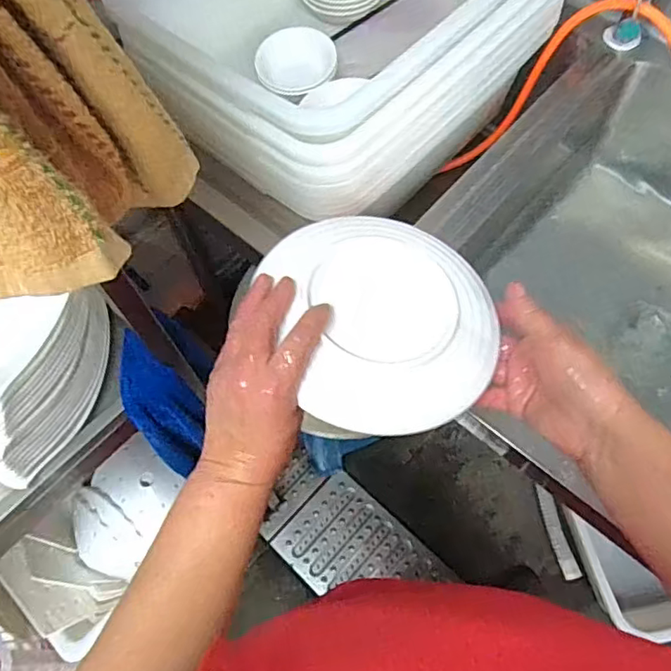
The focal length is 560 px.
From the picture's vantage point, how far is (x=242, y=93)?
2.021ft

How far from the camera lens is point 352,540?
50.59 inches

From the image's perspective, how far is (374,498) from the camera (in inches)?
51.77

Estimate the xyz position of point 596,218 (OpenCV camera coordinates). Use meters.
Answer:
(0.430, -0.193, 0.925)

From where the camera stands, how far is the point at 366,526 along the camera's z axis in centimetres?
129.5

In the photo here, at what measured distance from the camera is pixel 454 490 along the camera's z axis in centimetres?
132.3

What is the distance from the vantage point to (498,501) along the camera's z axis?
1301mm

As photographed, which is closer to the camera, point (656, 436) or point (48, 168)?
point (48, 168)

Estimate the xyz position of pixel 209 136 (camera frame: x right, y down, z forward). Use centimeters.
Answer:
(-16.0, -25.4, 71.5)

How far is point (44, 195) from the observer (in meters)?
0.268

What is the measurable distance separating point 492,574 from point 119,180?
1.193m

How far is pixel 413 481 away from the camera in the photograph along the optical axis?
1.333m

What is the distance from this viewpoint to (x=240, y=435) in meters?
0.390

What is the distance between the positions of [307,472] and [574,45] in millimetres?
1014

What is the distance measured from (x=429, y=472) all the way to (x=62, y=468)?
0.906 meters

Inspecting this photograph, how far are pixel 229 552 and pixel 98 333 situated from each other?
0.336 meters

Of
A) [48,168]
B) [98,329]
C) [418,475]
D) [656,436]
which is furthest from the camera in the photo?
[418,475]

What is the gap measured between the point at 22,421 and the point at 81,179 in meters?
0.242

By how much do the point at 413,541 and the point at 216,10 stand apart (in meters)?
1.106

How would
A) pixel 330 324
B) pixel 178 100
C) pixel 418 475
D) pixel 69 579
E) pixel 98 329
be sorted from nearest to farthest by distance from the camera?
1. pixel 330 324
2. pixel 98 329
3. pixel 178 100
4. pixel 69 579
5. pixel 418 475

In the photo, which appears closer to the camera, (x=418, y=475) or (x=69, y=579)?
(x=69, y=579)

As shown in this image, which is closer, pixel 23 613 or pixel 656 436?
pixel 656 436

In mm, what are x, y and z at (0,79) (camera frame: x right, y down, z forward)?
(-175, -134, 292)
